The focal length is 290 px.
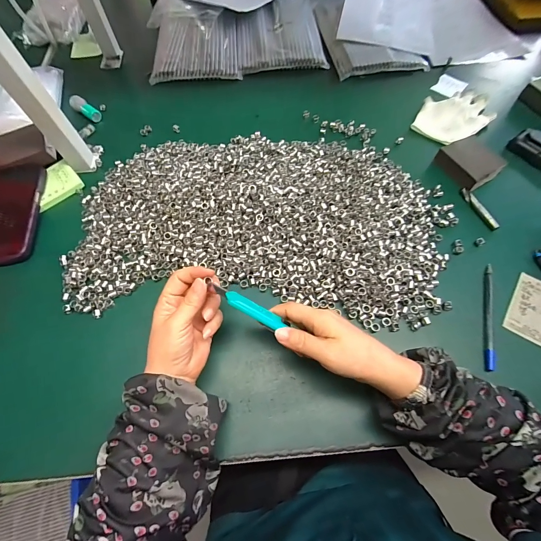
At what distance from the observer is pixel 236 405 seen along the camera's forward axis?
12.77 inches

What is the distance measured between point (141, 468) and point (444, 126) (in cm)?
64.9

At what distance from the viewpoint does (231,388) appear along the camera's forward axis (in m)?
0.332

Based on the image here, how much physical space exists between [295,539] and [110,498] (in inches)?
6.36

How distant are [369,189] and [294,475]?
411 mm

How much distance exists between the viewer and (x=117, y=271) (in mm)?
396

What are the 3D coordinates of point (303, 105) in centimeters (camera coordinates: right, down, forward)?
(6.5, -32.8, 57.5)

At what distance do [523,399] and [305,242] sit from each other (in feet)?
0.916

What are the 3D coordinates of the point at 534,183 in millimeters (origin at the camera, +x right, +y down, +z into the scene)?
(442, -146, 485)

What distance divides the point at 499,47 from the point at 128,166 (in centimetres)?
86.6

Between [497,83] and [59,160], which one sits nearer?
[59,160]

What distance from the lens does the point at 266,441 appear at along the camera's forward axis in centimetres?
30.7

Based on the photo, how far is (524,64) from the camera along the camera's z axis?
73.6 centimetres

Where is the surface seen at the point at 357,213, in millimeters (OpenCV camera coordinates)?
(125, -81, 414)

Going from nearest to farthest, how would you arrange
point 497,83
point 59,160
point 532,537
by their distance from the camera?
1. point 532,537
2. point 59,160
3. point 497,83

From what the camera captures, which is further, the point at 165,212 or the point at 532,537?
the point at 165,212

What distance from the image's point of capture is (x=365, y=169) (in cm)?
45.0

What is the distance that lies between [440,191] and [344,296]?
240 millimetres

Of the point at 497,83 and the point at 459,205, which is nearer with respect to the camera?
the point at 459,205

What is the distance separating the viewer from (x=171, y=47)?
0.621 meters

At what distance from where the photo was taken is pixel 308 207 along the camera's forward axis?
41.4 centimetres

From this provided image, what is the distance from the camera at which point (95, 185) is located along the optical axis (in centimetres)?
46.3

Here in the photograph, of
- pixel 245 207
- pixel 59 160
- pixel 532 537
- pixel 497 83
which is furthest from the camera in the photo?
pixel 497 83
